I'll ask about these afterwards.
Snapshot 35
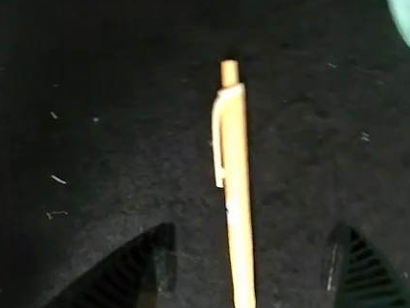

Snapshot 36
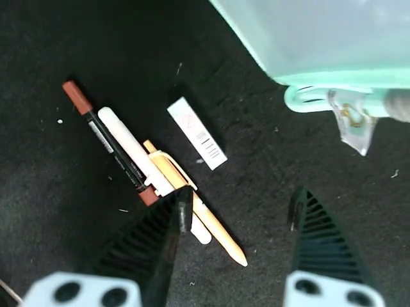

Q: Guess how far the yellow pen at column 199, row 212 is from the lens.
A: 25.2 centimetres.
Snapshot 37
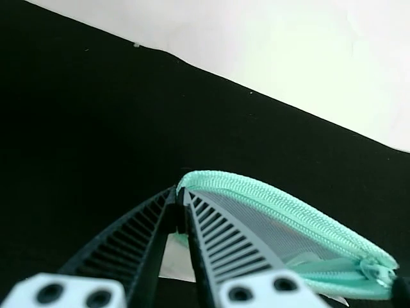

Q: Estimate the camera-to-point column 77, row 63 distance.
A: 22.2 centimetres.
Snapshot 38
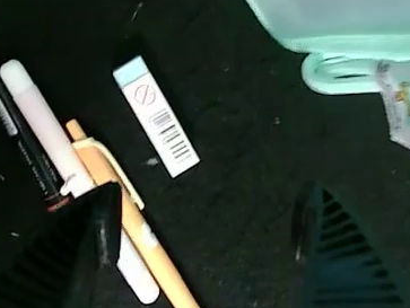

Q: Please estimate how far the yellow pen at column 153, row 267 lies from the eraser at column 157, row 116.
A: 8.1 centimetres.
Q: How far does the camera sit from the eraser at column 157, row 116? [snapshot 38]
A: 26.0 centimetres.
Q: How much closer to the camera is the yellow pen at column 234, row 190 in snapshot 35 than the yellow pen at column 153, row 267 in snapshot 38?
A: 5.8 centimetres.
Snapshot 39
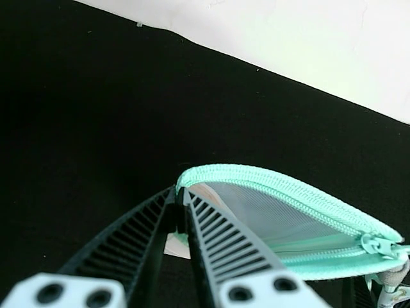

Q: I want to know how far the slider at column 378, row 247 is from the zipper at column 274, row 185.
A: 6.0 centimetres.
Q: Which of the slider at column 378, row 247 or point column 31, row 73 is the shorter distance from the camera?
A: The slider at column 378, row 247.
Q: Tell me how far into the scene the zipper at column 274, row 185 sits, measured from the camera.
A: 15.1 centimetres.
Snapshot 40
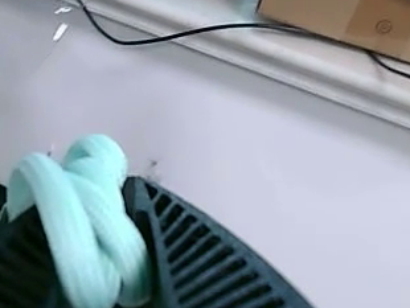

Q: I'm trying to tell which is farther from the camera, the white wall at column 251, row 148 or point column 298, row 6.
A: The white wall at column 251, row 148.
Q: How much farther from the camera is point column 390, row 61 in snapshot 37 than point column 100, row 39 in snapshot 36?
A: 5.0 centimetres.
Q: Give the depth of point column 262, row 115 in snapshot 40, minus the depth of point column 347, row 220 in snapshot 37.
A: 23.4 centimetres.
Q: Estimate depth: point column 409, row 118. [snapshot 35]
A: 21.6 centimetres.
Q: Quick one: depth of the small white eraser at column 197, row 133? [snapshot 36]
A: 23.8 centimetres.
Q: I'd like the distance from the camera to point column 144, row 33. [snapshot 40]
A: 46.0 centimetres.
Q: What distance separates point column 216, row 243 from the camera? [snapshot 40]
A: 11.1 centimetres.
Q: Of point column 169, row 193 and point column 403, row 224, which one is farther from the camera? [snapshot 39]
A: Point column 403, row 224.
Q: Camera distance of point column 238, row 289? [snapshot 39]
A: 7.4 centimetres.
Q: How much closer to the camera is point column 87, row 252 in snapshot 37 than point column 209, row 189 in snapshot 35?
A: 12.6 centimetres.
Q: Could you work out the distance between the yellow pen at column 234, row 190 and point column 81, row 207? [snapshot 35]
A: 7.6 centimetres.
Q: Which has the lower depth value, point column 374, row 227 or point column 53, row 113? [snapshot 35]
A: Point column 53, row 113.
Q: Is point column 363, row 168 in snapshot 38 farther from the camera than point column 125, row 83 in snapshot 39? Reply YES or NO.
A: YES.
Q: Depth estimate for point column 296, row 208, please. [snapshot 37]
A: 16.0 centimetres.
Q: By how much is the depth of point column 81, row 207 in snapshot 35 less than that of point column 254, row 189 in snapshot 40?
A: 29.6 centimetres.
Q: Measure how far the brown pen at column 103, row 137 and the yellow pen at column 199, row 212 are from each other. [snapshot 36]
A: 10.2 centimetres.
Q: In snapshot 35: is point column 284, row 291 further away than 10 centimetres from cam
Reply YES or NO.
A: YES.
